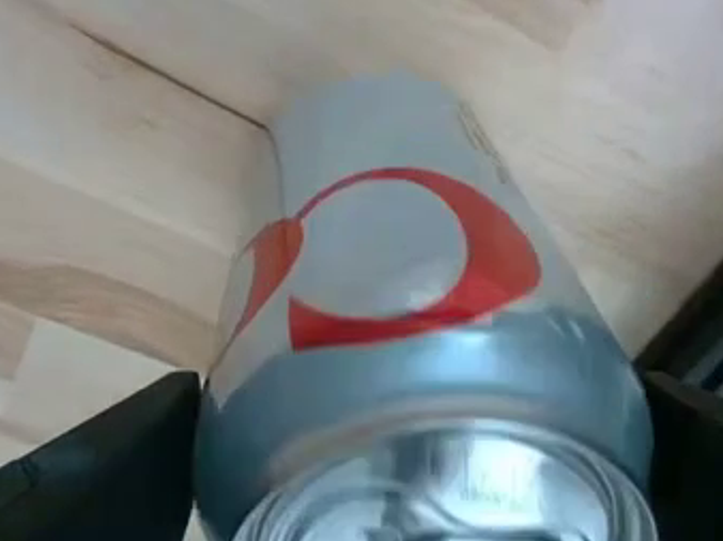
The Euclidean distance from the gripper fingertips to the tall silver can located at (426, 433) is 34 millimetres.
